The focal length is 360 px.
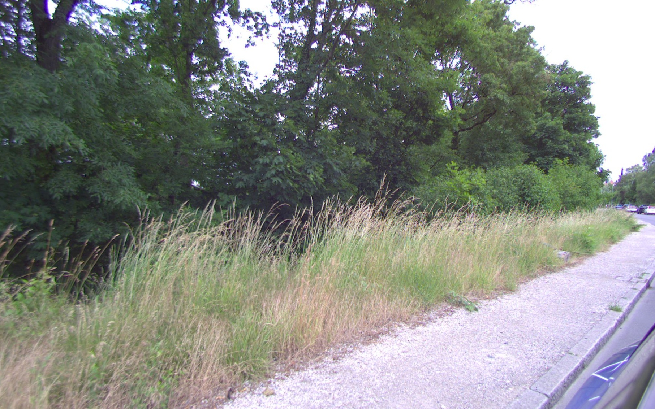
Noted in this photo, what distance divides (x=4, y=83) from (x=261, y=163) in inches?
185

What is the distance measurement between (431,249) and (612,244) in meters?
10.6

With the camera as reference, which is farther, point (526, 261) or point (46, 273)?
point (46, 273)

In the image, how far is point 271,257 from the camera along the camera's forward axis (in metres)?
11.7

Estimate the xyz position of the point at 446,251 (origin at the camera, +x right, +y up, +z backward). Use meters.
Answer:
(2.09, -0.80, -6.40)

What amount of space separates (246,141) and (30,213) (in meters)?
4.18

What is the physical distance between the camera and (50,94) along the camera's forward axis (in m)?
4.85

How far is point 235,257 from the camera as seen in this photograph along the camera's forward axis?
10889 mm

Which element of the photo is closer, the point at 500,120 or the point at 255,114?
the point at 255,114

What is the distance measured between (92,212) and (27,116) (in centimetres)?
239

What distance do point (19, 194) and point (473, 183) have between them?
33.0 feet

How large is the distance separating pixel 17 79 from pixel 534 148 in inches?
1043

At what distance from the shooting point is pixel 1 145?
6.12 metres

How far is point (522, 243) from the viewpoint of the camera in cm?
721

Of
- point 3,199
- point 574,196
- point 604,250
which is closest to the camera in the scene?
point 3,199

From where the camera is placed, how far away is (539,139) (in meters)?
25.5

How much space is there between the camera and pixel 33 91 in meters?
4.51

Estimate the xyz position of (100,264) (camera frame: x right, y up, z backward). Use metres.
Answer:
(-6.01, -1.51, -9.32)

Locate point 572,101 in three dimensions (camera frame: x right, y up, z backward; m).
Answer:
(17.49, 7.10, -26.10)

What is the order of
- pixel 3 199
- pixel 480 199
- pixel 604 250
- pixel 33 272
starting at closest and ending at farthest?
1. pixel 3 199
2. pixel 33 272
3. pixel 480 199
4. pixel 604 250

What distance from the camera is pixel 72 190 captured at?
693cm

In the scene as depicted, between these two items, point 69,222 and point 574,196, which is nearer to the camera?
point 69,222

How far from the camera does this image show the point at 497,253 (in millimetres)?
6231
